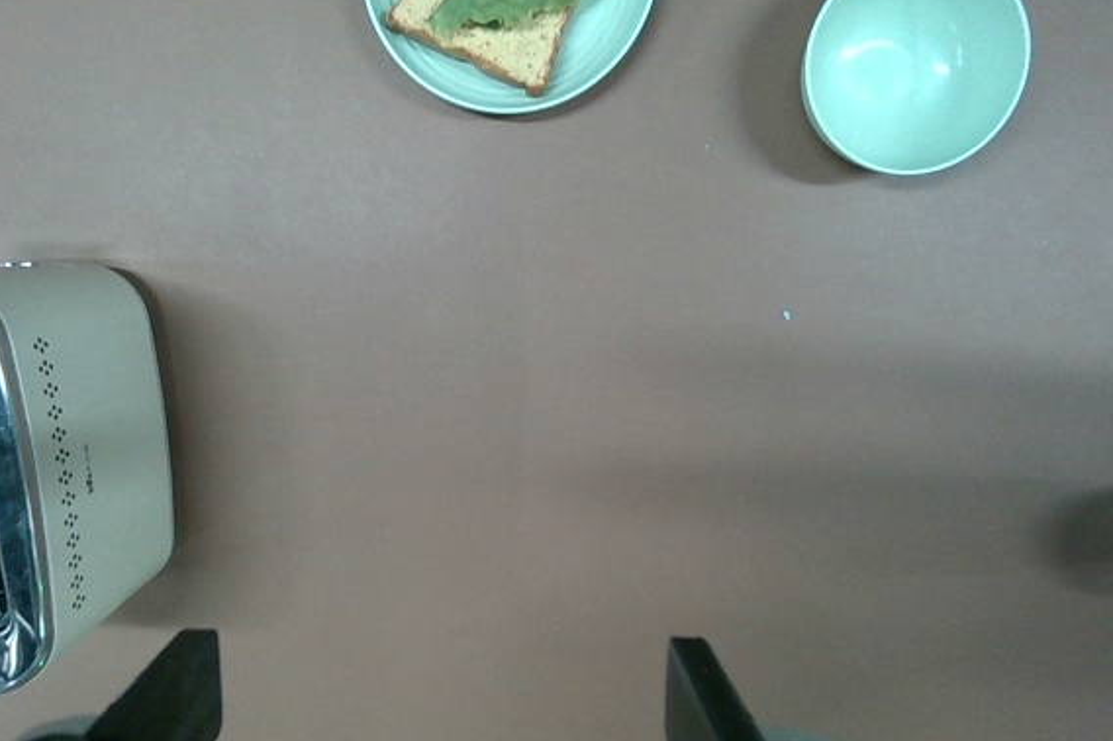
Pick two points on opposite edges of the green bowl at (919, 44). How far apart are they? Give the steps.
Actual span ~ 13.3 cm
Edges: (822, 12), (1013, 107)
Span in pixels = sqrt((1013 - 822)**2 + (107 - 12)**2) = 213 px
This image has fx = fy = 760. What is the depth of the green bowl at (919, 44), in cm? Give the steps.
Depth = focal length * actual span / span in pixels = 760 * 13.3 / 213 = 47.5 cm
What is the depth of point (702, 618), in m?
0.595
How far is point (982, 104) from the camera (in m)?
0.486
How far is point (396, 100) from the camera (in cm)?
54.1
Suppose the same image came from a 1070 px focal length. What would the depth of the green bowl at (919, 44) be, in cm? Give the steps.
Depth = focal length * actual span / span in pixels = 1070 * 13.3 / 213 = 66.8 cm
